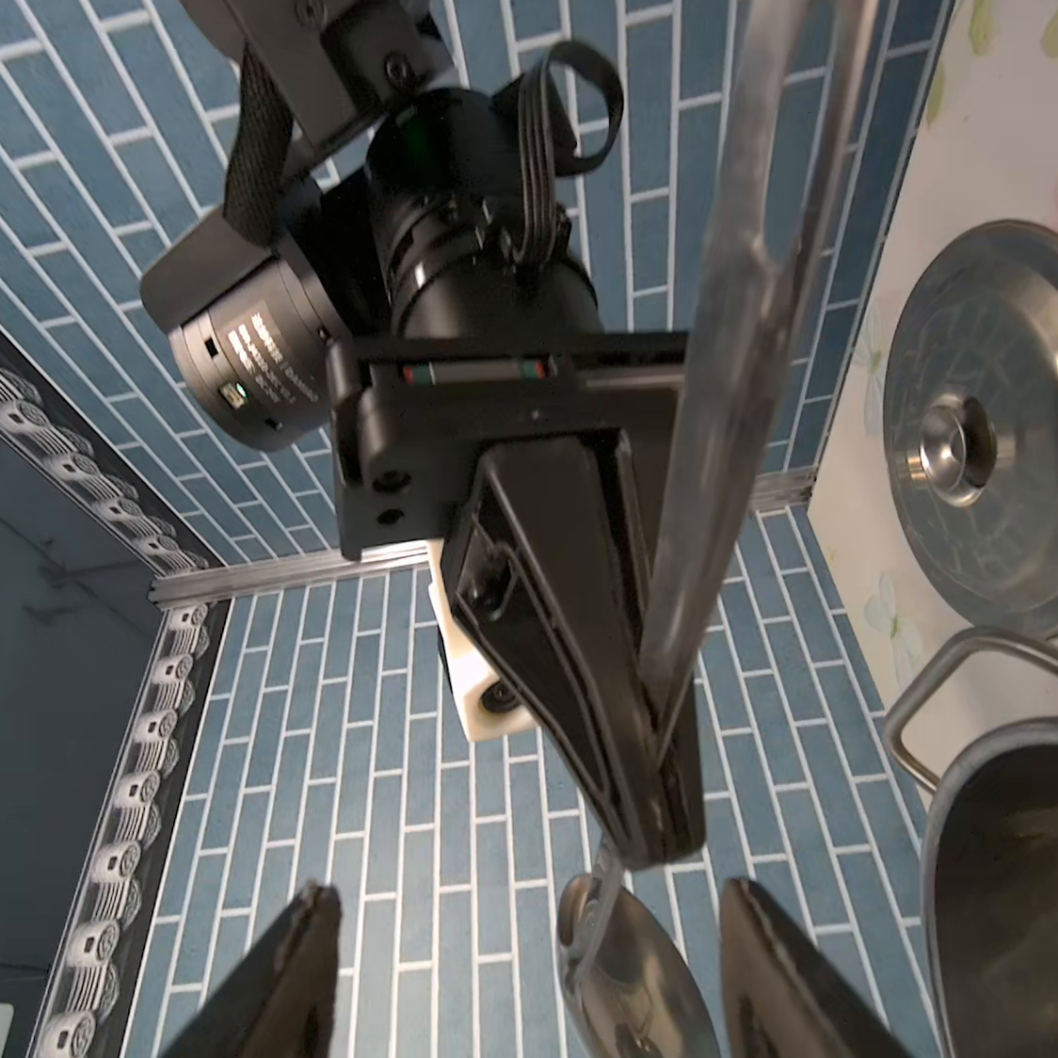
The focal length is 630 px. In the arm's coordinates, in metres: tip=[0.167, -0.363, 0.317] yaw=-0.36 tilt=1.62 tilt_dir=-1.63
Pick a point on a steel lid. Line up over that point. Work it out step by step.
Steel lid: at (1016, 401)
Going straight down, the gripper lands: right of the image
Offset right in the image ≈ 0.162 m (measured in the arm's xy plane; from this camera angle, the point appears left of the landing spot)
Offset up in the image ≈ -0.300 m
Image right, in the arm's axes = (cos(yaw), sin(yaw)) = (cos(-0.36), sin(-0.36)) = (0.936, -0.352)
Image up, in the arm's axes = (-sin(yaw), cos(yaw)) = (0.352, 0.936)
Move = offset right · image right + offset up · image up = 0.162 · (0.936, -0.352) + (-0.300) · (0.352, 0.936) = (0.046, -0.338) m
Goal = tip + move = (0.167, -0.363) + (0.046, -0.338) = (0.213, -0.701) m
Length of the move = √(0.046² + (-0.338)²) = 0.341 m
Lined up to begin with (within 0.02 m)? 0.341 ≥ 0.02, so no
